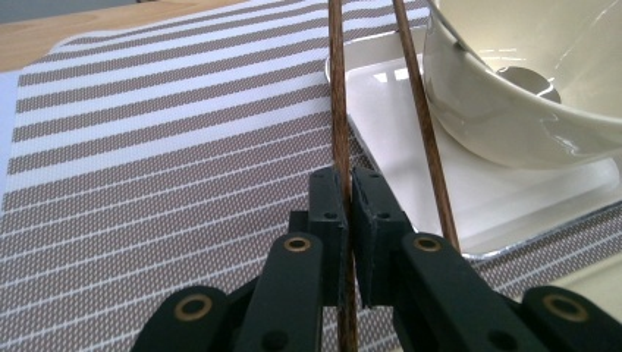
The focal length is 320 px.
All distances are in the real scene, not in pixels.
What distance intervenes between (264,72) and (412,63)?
97 mm

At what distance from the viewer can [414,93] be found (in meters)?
0.20

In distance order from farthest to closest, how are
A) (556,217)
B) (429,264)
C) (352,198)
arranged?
(556,217)
(352,198)
(429,264)

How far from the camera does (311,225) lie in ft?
0.24

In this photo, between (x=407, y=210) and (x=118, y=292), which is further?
(x=407, y=210)

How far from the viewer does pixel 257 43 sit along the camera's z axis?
0.756ft

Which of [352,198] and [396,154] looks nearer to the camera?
[352,198]

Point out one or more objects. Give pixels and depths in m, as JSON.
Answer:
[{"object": "bowl", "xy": [528, 94], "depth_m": 0.113}]

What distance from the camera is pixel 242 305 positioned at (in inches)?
2.50

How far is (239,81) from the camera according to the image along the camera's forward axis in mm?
208

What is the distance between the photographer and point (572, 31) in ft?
0.58

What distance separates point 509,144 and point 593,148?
0.093 ft

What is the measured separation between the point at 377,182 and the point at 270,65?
0.16 m

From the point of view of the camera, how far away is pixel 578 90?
0.601 ft

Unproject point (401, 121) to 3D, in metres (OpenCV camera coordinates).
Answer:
(0.055, -0.033, 0.193)

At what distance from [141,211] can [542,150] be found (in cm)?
18.6

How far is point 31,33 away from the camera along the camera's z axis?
0.846 ft

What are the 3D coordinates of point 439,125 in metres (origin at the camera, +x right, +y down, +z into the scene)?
(0.078, -0.030, 0.190)
